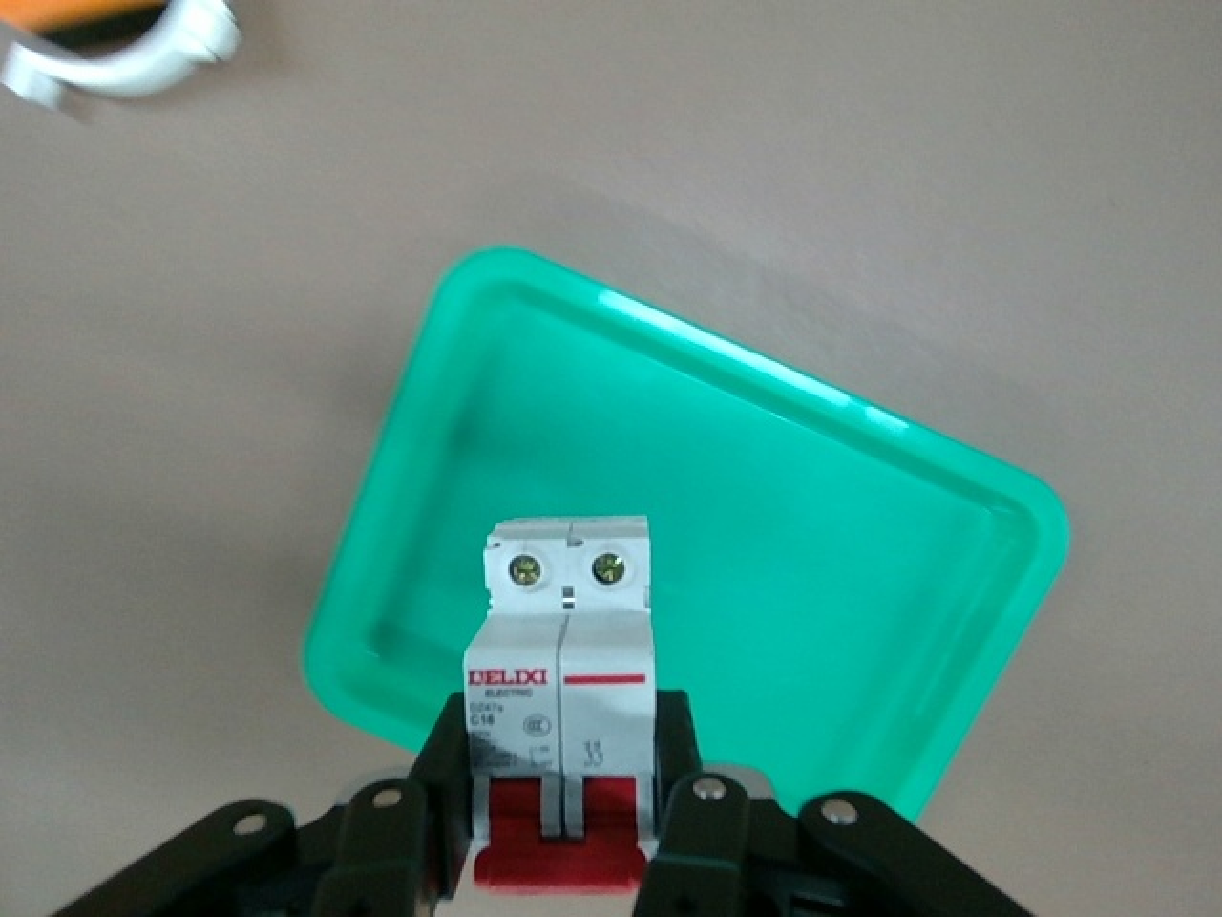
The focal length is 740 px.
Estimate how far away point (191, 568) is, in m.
0.411
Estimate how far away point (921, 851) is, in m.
0.099
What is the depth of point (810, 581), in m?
0.392
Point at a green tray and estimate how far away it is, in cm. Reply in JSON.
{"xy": [854, 568], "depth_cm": 39.0}
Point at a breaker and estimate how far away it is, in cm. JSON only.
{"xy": [562, 686], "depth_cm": 13.8}
